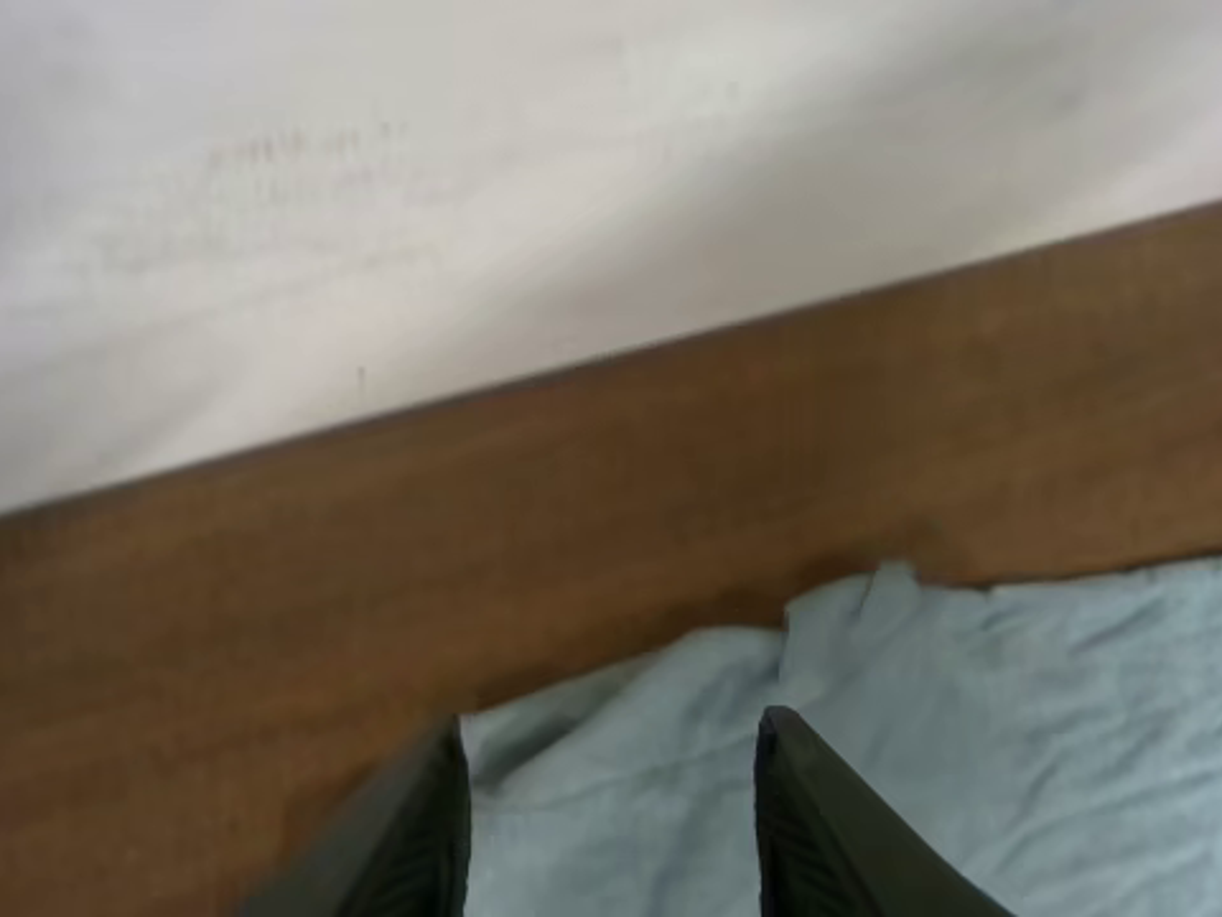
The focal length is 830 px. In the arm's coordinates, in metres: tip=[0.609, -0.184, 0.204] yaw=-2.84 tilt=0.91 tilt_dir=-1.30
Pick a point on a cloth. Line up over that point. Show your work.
Cloth: pixel (1139, 737)
Where the gripper would land: (585, 826)
Offset right in the picture ≈ 0.202 m
Offset up in the picture ≈ 0.030 m
Picture right, in the arm's axes = (cos(yaw), sin(yaw)) = (cos(-2.84), sin(-2.84)) = (-0.955, -0.297)
Picture up, in the arm's axes = (-sin(yaw), cos(yaw)) = (0.297, -0.955)
Move = offset right × picture right + offset up × picture up = 0.202 × (-0.955, -0.297) + 0.030 × (0.297, -0.955) = (-0.184, -0.089) m
New position = tip + move = (0.609, -0.184) + (-0.184, -0.089) = (0.425, -0.273) m
Length of the move = √((-0.184)² + (-0.089)²) = 0.204 m
Lined up to begin with (within 0.02 m)? 0.204 ≥ 0.02, so no
